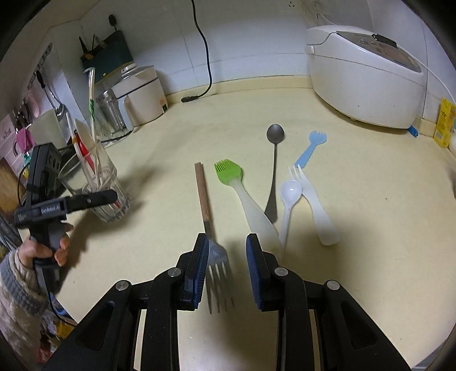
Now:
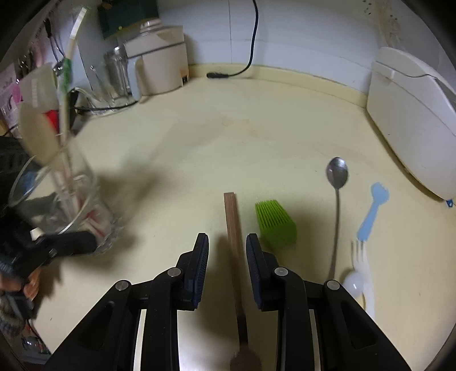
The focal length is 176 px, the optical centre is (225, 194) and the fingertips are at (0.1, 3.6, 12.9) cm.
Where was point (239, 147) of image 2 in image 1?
[205, 140]
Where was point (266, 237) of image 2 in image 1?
[219, 176]
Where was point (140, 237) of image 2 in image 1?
[144, 202]
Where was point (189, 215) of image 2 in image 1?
[174, 183]
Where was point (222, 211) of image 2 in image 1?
[194, 174]
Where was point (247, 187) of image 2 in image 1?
[210, 158]
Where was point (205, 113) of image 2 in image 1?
[182, 127]
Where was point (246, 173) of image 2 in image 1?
[210, 152]
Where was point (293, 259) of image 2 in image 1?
[240, 186]
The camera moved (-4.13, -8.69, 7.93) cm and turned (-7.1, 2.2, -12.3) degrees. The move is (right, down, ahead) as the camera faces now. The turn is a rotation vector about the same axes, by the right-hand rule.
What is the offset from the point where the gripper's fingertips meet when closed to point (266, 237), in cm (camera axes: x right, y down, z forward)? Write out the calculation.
Match in image 1: (219, 176)
Lens distortion: small
Without the rotation = (219, 176) rotated by (7.1, -2.2, 12.3) degrees = (219, 152)
Parallax in y = 152 - 237 = -85 px
Pixels from centre = 152 - 194 = -42 px
Depth = (focal length · move down - pixels from centre · move ahead) / parallax = (176 · (-8.69) - (-42) · 7.93) / (-85) = (-1529.44 - (-333.06)) / (-85) = -1196.38 / (-85) = 14.1 cm
Right of the camera = (x - centre x) · depth / focal length = (266 - 225) · 14.1 / 176 = 3.3 cm
Down from the camera = (y - centre y) · depth / focal length = (237 - 194) · 14.1 / 176 = 3.4 cm
Offset = (right, down, depth) - fingertips = (3.3, 3.4, 14.1) - (0.1, 3.6, 12.9) = (3.2, -0.2, 1.2) cm
Is that point where the fingertips would close? maybe
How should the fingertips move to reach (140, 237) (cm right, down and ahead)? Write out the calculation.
Match in image 1: (144, 202)
Lens distortion: too large to triangulate
Estimated depth ≈ 15.5 cm
Right of the camera ≈ -8.3 cm
Down from the camera ≈ 4.2 cm
Offset = (right, down, depth) - fingertips = (-8.3, 4.2, 15.5) - (0.1, 3.6, 12.9) = (-8.4, 0.6, 2.6) cm
Is that point where the fingertips would close? no
